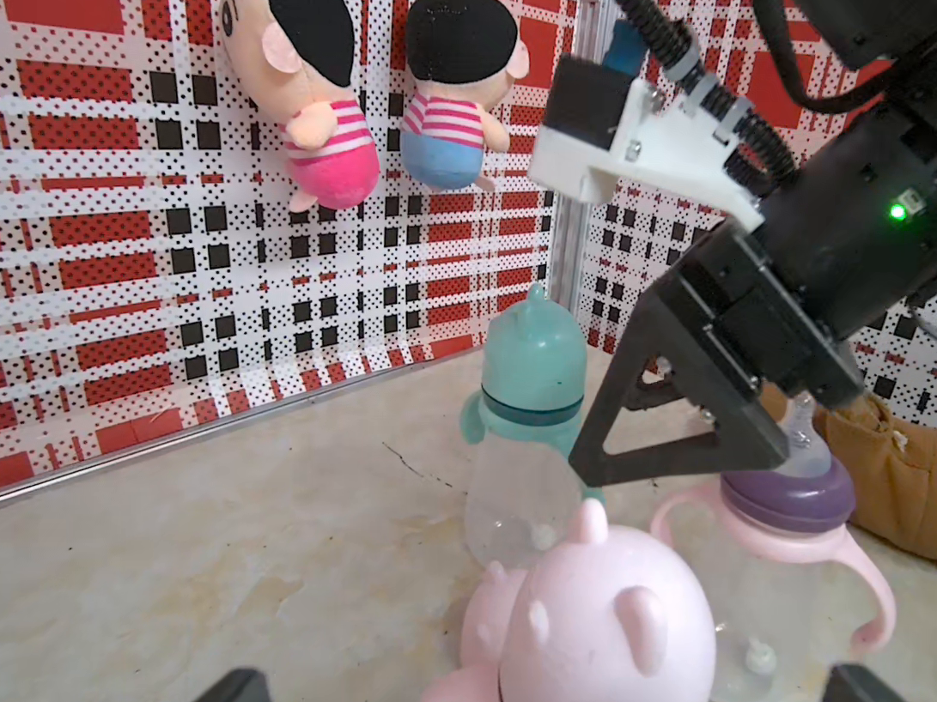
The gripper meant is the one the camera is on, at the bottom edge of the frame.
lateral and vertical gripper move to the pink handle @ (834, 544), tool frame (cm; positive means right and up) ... [15.0, -12.2]
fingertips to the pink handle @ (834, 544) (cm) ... 25.5
